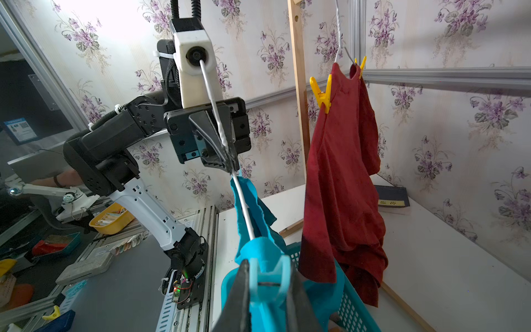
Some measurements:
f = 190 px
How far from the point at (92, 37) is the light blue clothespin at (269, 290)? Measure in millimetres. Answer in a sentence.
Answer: The vector from the light blue clothespin at (269, 290) to the point at (92, 37) has a length of 824 mm.
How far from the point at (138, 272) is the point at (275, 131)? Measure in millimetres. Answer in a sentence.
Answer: The vector from the point at (275, 131) to the point at (138, 272) has a length of 701 mm.
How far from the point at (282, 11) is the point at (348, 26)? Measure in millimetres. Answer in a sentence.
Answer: The vector from the point at (348, 26) to the point at (282, 11) has a length of 251 mm.
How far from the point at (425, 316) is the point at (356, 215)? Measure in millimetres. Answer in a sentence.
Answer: The vector from the point at (356, 215) to the point at (425, 316) has a length of 246 mm.
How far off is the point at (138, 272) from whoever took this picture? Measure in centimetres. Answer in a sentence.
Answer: The camera is separated from the point at (138, 272) by 64.2 cm.
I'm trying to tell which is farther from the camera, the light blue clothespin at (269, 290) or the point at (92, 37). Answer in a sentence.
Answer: Depth comparison of the light blue clothespin at (269, 290) and the point at (92, 37): the farther is the point at (92, 37).
